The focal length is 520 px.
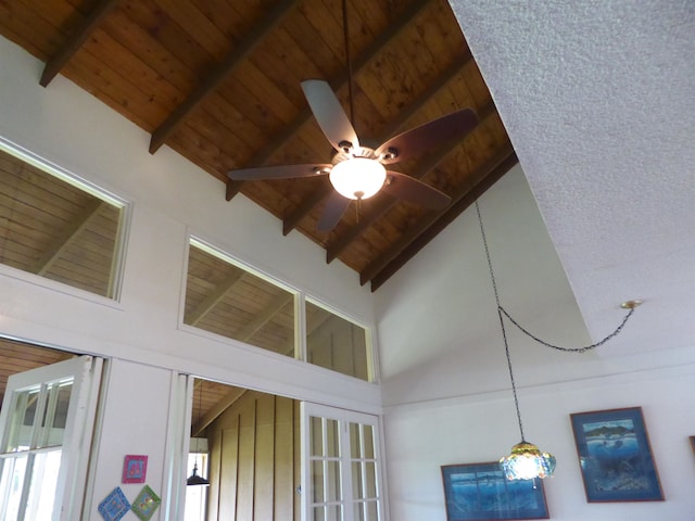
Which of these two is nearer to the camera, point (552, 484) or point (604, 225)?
point (604, 225)

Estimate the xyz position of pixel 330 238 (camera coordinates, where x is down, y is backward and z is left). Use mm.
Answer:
(-256, -5918, 193)

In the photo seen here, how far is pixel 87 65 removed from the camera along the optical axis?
139 inches

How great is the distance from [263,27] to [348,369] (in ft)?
12.1

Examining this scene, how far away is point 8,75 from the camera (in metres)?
3.20

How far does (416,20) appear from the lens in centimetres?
418

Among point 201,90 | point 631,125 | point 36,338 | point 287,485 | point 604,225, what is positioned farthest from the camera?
point 287,485

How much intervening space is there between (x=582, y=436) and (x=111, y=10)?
5.21m

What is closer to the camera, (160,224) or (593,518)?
(160,224)

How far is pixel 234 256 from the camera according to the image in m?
4.59

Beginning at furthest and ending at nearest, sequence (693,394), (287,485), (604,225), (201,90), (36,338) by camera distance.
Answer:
(287,485) → (693,394) → (201,90) → (36,338) → (604,225)

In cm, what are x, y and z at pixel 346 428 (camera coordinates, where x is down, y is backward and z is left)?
(176, -541, 1)

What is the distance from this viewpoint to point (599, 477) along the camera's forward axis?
4730mm

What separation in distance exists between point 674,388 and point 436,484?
2.52 m

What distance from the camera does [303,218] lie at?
17.5 ft

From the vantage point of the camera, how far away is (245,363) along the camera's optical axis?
14.3 feet

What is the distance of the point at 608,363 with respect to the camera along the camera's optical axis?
5.03 m

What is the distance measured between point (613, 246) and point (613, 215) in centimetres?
39

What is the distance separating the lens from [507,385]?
545 centimetres

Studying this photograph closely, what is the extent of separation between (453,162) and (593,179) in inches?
152

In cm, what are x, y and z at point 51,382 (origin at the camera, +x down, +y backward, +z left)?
(78, -330, 190)

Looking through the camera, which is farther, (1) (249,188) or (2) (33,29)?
(1) (249,188)

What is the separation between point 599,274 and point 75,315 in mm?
3115
